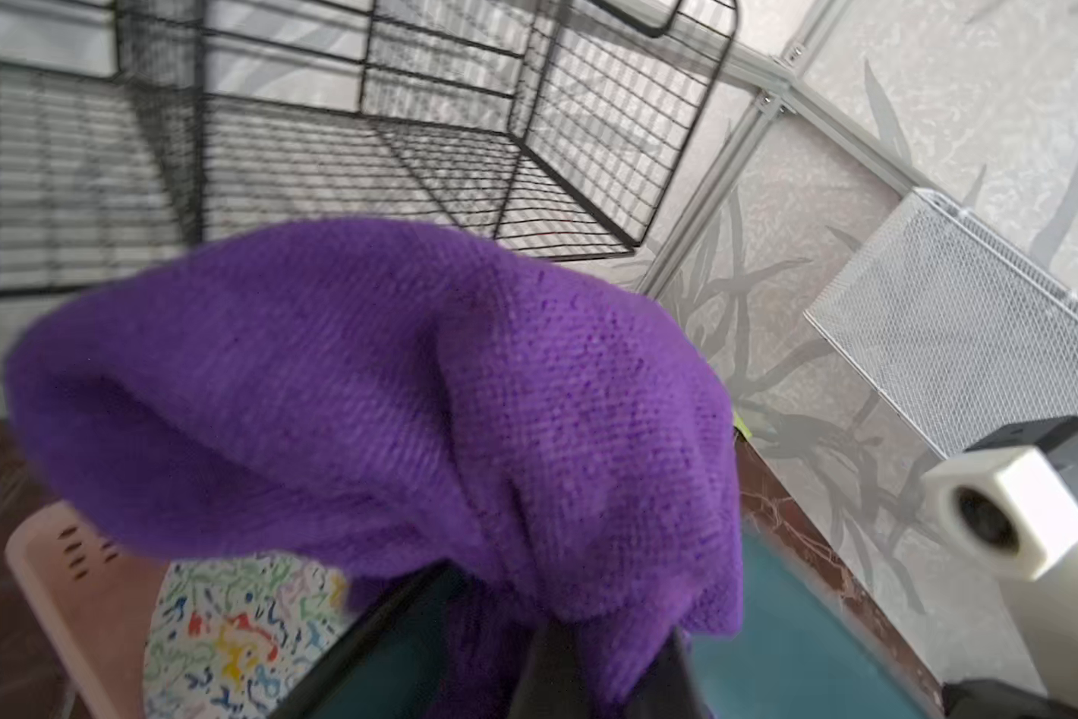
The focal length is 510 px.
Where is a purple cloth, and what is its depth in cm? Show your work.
Pixel: (374, 395)
Endpoints: (172, 263), (669, 632)
Size in pixels = sqrt((669 - 172)^2 + (632 - 263)^2) = 619 px
Physical size: about 7.6 cm
Distance = focal length * physical size / size in pixels = 510 * 7.6 / 619 = 6.3 cm
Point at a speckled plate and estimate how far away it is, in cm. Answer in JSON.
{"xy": [247, 622], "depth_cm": 33.0}
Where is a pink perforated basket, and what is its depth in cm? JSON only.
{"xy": [90, 588], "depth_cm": 31.4}
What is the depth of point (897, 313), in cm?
62.0
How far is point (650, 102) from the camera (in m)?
0.602
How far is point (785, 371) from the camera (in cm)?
77.1
